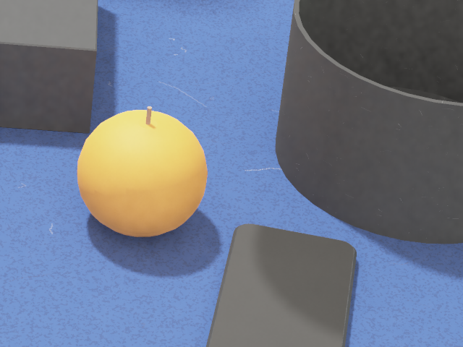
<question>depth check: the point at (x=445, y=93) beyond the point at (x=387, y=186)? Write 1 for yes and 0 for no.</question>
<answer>1</answer>
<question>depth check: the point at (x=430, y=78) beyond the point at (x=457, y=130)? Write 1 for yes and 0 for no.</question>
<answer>1</answer>
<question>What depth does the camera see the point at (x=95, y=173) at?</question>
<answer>About 836 mm</answer>
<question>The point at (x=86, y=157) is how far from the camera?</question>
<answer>About 843 mm</answer>
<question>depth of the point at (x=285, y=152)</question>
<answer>About 931 mm</answer>
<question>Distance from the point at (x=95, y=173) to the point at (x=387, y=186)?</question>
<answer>About 165 mm</answer>
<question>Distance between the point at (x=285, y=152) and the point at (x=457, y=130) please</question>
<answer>About 121 mm</answer>
